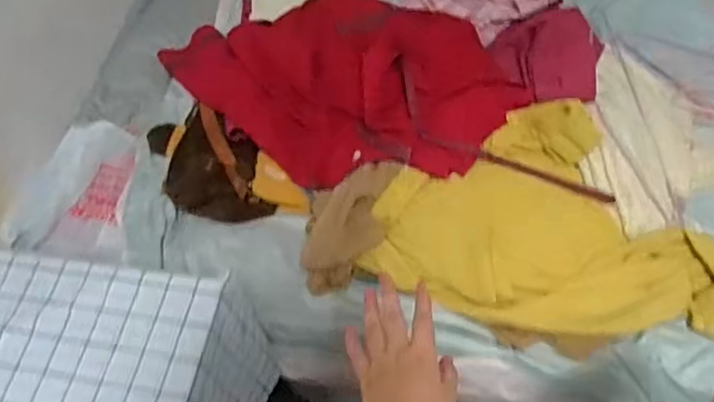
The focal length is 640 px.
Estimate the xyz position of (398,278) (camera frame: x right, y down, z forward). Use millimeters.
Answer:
(61, 113, 919)

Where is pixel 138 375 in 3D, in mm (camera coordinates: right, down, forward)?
(-231, 185, 682)

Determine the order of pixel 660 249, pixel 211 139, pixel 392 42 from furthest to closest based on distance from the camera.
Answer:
pixel 211 139
pixel 392 42
pixel 660 249

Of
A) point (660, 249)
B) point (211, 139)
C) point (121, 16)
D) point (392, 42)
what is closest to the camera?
point (660, 249)

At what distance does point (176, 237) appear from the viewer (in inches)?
39.56

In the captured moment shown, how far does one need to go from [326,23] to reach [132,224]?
1.493ft

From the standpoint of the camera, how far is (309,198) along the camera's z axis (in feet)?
3.32

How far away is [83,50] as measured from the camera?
114.8 cm

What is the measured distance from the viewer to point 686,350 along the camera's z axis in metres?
0.85

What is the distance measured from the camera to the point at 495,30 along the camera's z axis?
1.04 metres

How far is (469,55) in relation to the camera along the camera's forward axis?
3.193 feet

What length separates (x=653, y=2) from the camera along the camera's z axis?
3.711 ft

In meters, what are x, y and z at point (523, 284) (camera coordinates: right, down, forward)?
(0.231, 0.116, 0.877)

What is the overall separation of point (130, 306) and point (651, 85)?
866 millimetres

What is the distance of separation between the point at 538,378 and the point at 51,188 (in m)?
0.81

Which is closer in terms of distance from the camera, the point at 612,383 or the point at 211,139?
the point at 612,383

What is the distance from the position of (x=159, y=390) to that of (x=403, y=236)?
1.307 feet

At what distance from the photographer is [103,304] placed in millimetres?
729

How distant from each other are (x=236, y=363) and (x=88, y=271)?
0.680ft

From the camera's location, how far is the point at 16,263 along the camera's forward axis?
765mm

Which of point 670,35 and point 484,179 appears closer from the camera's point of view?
point 484,179

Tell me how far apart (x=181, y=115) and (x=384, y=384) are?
2.407ft

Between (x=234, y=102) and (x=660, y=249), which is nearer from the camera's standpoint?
(x=660, y=249)
